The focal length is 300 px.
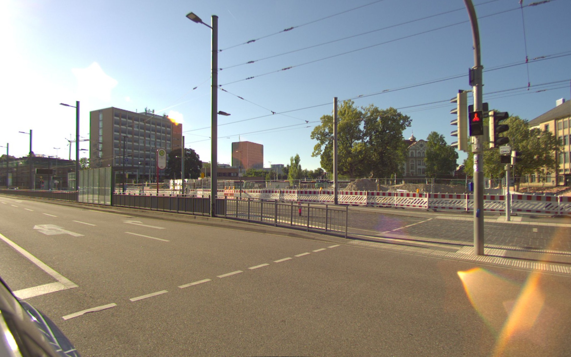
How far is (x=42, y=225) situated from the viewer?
13.5 metres

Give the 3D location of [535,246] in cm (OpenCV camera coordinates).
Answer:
(718, 189, 838)

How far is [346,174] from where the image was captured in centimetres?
7114

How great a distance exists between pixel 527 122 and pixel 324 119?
52115mm

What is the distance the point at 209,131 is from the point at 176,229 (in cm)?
429

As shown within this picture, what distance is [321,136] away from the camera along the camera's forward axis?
71.5 meters

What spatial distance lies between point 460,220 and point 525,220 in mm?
2936

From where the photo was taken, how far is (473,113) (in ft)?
22.5

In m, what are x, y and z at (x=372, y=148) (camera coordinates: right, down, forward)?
(18.93, -5.75, 61.68)

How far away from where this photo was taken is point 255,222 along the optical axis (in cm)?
1180

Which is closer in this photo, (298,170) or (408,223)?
(408,223)

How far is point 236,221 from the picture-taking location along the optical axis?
11.8 m

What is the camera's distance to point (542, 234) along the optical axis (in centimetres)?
1053

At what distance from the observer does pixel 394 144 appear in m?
62.5

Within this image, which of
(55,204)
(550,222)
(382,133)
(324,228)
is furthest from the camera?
(382,133)

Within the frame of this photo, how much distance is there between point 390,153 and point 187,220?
5605 centimetres

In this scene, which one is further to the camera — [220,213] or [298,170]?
[298,170]

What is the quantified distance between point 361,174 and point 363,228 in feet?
192

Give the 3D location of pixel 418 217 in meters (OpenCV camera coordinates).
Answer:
(7.42, 2.09, 16.03)

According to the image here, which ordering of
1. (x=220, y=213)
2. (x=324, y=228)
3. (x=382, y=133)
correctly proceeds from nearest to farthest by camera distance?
(x=324, y=228), (x=220, y=213), (x=382, y=133)

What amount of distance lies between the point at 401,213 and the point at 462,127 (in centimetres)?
1144

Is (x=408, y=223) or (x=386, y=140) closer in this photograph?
(x=408, y=223)

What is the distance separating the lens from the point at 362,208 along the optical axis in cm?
2220
